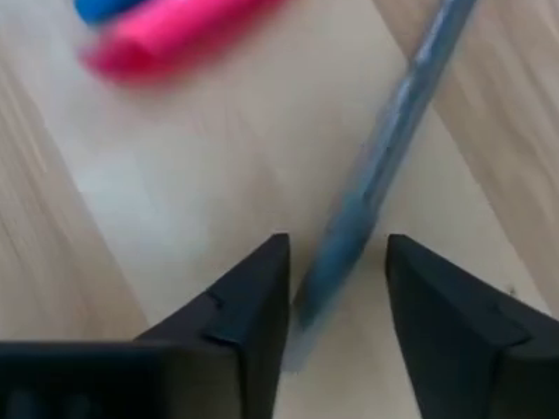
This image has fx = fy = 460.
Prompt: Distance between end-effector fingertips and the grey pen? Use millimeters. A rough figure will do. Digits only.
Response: 33

